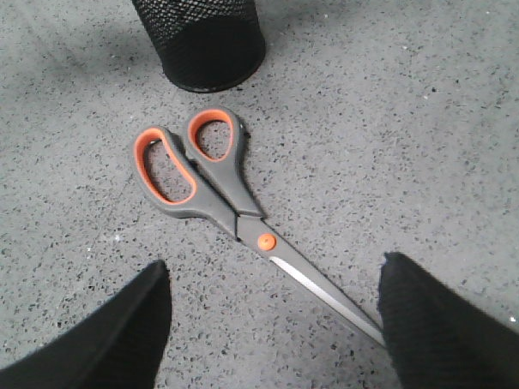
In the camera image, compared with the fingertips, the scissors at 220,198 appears higher.
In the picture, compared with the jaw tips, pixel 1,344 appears lower.
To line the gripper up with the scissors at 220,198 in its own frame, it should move 3 cm left and 3 cm down.
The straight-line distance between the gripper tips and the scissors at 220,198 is 14 cm.
